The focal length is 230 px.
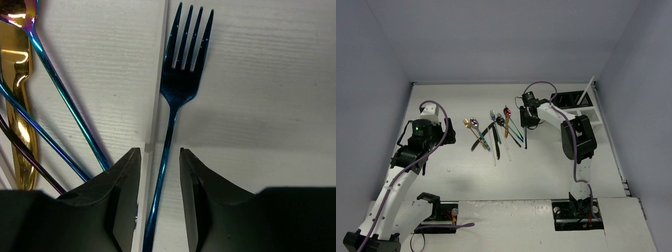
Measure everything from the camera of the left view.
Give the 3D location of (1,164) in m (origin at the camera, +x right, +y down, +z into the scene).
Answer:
(-0.130, 0.030, 0.175)

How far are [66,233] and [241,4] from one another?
0.13 meters

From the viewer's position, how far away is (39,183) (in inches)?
7.15

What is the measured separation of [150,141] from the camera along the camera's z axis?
16.0cm

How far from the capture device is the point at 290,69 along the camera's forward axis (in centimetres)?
13.6

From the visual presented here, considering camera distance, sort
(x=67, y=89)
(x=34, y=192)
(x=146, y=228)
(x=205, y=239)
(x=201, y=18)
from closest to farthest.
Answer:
1. (x=34, y=192)
2. (x=205, y=239)
3. (x=201, y=18)
4. (x=67, y=89)
5. (x=146, y=228)

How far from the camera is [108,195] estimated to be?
7.4cm

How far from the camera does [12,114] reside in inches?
6.00

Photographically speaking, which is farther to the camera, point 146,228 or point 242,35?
point 146,228

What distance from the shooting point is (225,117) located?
0.15m

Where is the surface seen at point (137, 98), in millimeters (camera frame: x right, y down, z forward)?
(-20, -18, 148)

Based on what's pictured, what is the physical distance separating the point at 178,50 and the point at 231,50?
0.099ft

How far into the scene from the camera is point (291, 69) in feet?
0.45

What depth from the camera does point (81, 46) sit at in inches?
5.33

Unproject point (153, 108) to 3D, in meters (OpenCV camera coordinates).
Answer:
(-0.009, -0.012, 0.150)

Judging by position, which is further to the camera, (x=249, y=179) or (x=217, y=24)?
(x=249, y=179)

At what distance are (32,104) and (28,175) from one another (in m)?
0.06

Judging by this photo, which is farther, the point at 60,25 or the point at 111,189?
the point at 60,25

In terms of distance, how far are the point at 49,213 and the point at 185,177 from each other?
2.54 inches

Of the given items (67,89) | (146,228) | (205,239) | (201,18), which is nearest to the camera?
(205,239)

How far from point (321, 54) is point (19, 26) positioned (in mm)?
171

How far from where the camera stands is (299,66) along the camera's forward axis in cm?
13.4

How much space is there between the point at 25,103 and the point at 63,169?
0.06 m
